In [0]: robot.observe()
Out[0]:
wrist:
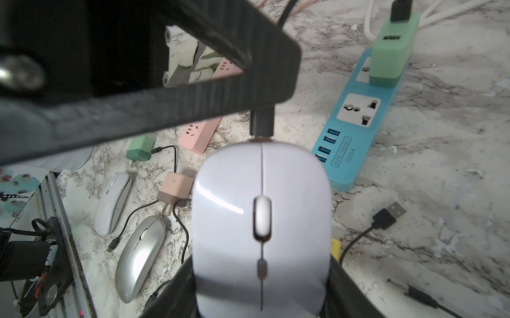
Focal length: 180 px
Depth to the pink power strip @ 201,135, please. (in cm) Looks like 29.0 centimetres.
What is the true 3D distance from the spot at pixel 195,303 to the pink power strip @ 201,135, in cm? Straight line: 24.0 centimetres.
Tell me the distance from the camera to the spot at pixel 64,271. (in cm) Close to 32.7 centimetres.
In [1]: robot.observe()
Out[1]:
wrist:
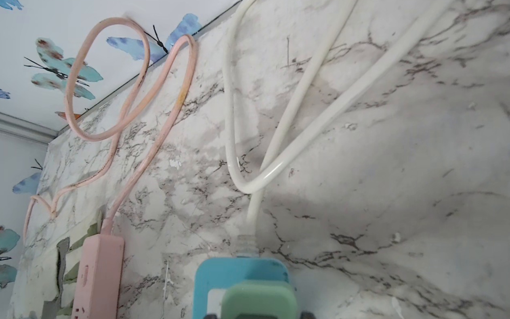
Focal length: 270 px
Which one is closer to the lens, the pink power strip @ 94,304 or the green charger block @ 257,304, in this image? The green charger block is closest.
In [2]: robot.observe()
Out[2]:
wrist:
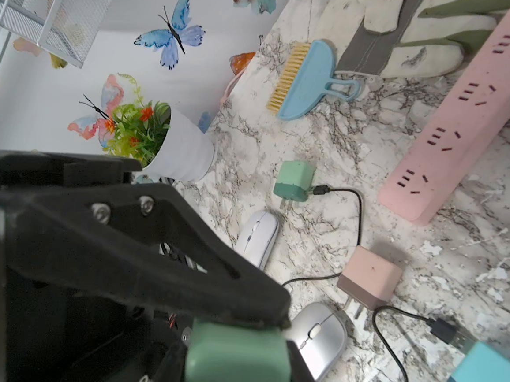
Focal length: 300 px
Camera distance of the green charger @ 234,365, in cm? Roughly 7.0 centimetres from the viewpoint.
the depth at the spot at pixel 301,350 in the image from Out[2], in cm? Around 30.6 centimetres.
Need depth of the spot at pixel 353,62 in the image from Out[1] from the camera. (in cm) 17.1 centimetres.
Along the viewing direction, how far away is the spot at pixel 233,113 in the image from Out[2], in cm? The camera is 58.8 centimetres from the spot at pixel 233,113 in the image from Out[2].
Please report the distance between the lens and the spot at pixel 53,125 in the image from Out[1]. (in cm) Somewhere near 61.4 centimetres.
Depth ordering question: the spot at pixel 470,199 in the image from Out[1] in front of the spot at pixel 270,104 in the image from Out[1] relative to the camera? yes
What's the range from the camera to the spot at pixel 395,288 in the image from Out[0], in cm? Approximately 15.3 centimetres.
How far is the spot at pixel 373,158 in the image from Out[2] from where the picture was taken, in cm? Maybe 35.0 centimetres.
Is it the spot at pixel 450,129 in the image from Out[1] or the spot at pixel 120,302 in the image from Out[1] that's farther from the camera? The spot at pixel 120,302 in the image from Out[1].
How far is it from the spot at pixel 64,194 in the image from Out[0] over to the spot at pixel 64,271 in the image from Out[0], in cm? Estimated: 21.9 centimetres.
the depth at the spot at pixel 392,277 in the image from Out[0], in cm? 15.7 centimetres from the camera.
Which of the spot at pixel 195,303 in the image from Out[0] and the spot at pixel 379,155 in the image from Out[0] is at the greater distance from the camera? The spot at pixel 379,155 in the image from Out[0] is the more distant one.
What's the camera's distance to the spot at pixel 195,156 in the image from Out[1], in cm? Around 24.7 centimetres.
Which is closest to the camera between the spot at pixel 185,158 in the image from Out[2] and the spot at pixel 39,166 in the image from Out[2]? Should be the spot at pixel 39,166 in the image from Out[2].
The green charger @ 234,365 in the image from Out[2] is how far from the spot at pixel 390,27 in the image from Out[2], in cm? 42.1 centimetres
